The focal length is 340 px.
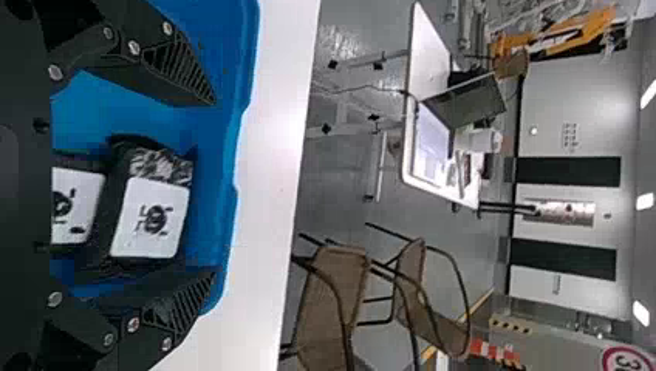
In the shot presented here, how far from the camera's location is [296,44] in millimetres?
508

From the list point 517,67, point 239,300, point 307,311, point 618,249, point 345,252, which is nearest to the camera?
point 239,300

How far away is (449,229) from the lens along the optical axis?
13.746 ft

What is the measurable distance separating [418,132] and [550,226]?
9.26 meters

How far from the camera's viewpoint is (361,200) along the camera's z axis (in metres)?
2.25

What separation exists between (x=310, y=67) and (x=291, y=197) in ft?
0.69

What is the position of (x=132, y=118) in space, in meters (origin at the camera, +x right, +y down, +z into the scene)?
(-0.187, -0.061, 0.311)

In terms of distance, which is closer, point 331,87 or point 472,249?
point 331,87

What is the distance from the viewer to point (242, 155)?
432 mm

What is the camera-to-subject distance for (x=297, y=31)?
1.678ft

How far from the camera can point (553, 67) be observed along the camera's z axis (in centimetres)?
865.4

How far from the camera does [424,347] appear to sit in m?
3.76

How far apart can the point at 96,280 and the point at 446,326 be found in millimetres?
1936

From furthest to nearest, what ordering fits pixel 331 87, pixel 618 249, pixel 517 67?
pixel 618 249
pixel 517 67
pixel 331 87

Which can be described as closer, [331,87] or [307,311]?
[307,311]

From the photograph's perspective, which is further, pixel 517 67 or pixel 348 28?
pixel 517 67

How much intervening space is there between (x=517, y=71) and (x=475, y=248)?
292.1 cm

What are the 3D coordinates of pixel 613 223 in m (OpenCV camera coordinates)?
(6.600, 0.930, 7.845)

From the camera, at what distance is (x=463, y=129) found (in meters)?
1.44

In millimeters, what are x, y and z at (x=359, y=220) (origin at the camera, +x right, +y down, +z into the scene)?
(176, 242, 2246)

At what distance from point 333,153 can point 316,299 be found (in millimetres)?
971

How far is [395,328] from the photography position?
2980 millimetres

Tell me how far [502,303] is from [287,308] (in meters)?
8.18
